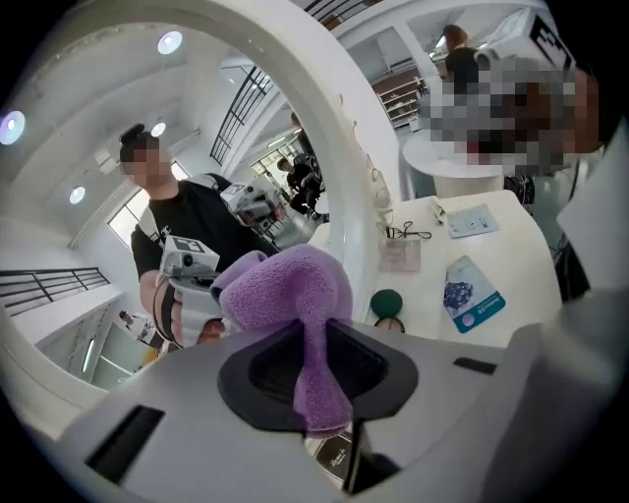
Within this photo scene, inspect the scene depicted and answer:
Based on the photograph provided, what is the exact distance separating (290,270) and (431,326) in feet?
0.78

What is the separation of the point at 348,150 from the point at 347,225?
0.12 meters

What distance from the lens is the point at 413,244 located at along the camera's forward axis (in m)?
0.28

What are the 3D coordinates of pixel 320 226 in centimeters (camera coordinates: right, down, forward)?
(3.8, -12.7, 79.6)

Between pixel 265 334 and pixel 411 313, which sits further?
pixel 411 313

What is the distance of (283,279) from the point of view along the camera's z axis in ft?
0.34

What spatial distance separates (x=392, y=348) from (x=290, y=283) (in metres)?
0.08

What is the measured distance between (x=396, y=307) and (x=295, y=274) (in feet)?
0.68

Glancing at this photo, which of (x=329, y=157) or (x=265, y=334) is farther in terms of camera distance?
(x=329, y=157)

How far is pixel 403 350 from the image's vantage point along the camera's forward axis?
0.06m

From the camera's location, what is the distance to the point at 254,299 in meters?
0.10

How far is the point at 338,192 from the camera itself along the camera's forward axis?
23.8 cm

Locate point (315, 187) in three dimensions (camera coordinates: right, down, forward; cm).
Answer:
(3.9, -115.3, 260.5)

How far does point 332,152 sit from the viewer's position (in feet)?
0.71

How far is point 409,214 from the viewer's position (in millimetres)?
346

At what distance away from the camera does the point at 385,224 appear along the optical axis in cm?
31.3

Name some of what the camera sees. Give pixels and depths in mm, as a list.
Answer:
- cloth (294,294): 106 mm

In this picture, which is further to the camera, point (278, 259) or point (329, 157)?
point (329, 157)
